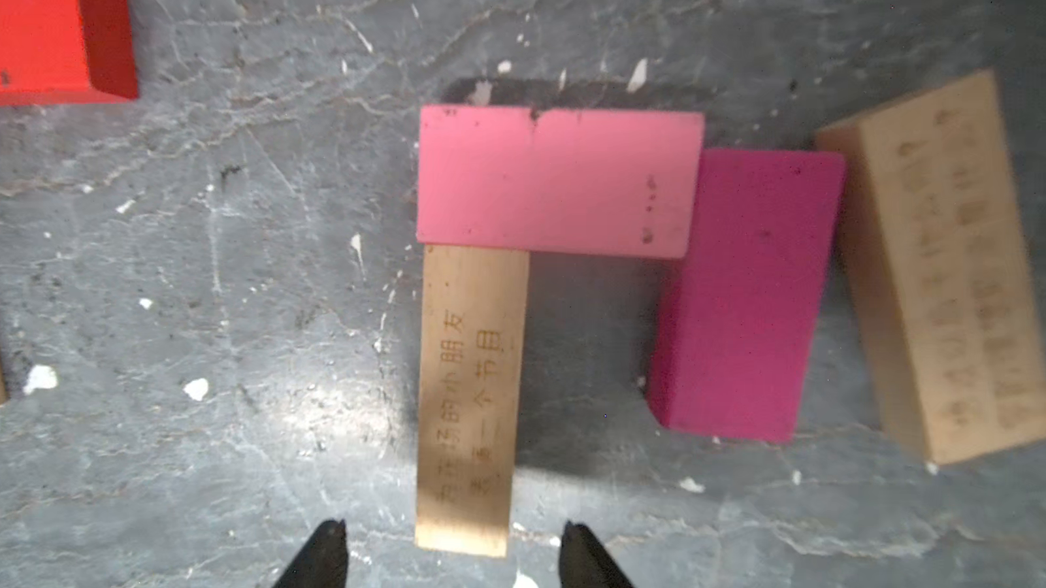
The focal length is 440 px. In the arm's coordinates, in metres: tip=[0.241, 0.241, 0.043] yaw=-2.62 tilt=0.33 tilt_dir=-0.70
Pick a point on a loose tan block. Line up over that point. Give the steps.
Loose tan block: at (942, 266)
Where the gripper would land: (469, 495)
Offset right in the picture ≈ 0.098 m
Offset up in the picture ≈ 0.057 m
Picture right, in the arm's axes = (cos(yaw), sin(yaw)) = (cos(-2.62), sin(-2.62)) = (-0.867, -0.498)
Picture up, in the arm's axes = (-sin(yaw), cos(yaw)) = (0.498, -0.867)
Move = offset right · picture right + offset up · picture up = 0.098 · (-0.867, -0.498) + 0.057 · (0.498, -0.867) = (-0.057, -0.098) m
Target = tip + move = (0.241, 0.241) + (-0.057, -0.098) = (0.184, 0.143) m
Length of the move = √((-0.057)² + (-0.098)²) = 0.113 m
Lined up to begin with (within 0.02 m)? 0.113 ≥ 0.02, so no
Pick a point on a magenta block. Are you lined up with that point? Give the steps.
Magenta block: at (744, 294)
Where the gripper would land: (469, 495)
Offset right in the picture ≈ 0.060 m
Offset up in the picture ≈ 0.050 m
Picture right, in the arm's axes = (cos(yaw), sin(yaw)) = (cos(-2.62), sin(-2.62)) = (-0.867, -0.498)
Picture up, in the arm's axes = (-sin(yaw), cos(yaw)) = (0.498, -0.867)
Move = offset right · picture right + offset up · picture up = 0.060 · (-0.867, -0.498) + 0.050 · (0.498, -0.867) = (-0.027, -0.073) m
Target = tip + move = (0.241, 0.241) + (-0.027, -0.073) = (0.214, 0.168) m
Length of the move = √((-0.027)² + (-0.073)²) = 0.078 m
Lined up (within 0.02 m)? 0.078 ≥ 0.02, so no
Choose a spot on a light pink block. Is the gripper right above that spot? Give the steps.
Light pink block: at (558, 183)
Where the gripper would land: (469, 495)
Offset right in the picture ≈ 0.018 m
Offset up in the picture ≈ 0.072 m
Picture right, in the arm's axes = (cos(yaw), sin(yaw)) = (cos(-2.62), sin(-2.62)) = (-0.867, -0.498)
Picture up, in the arm's axes = (-sin(yaw), cos(yaw)) = (0.498, -0.867)
Move = offset right · picture right + offset up · picture up = 0.018 · (-0.867, -0.498) + 0.072 · (0.498, -0.867) = (0.020, -0.071) m
Target = tip + move = (0.241, 0.241) + (0.020, -0.071) = (0.261, 0.170) m
Length of the move = √(0.020² + (-0.071)²) = 0.074 m
Lined up (within 0.02 m)? 0.074 ≥ 0.02, so no
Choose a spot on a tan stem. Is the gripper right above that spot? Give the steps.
Tan stem: at (464, 403)
Where the gripper would land: (469, 495)
Offset right in the picture ≈ -0.002 m
Offset up in the picture ≈ 0.023 m
Picture right, in the arm's axes = (cos(yaw), sin(yaw)) = (cos(-2.62), sin(-2.62)) = (-0.867, -0.498)
Picture up, in the arm's axes = (-sin(yaw), cos(yaw)) = (0.498, -0.867)
Move = offset right · picture right + offset up · picture up = -0.002 · (-0.867, -0.498) + 0.023 · (0.498, -0.867) = (0.013, -0.019) m
Target = tip + move = (0.241, 0.241) + (0.013, -0.019) = (0.254, 0.222) m
Length of the move = √(0.013² + (-0.019)²) = 0.023 m
Lined up (within 0.02 m)? 0.023 ≥ 0.02, so no
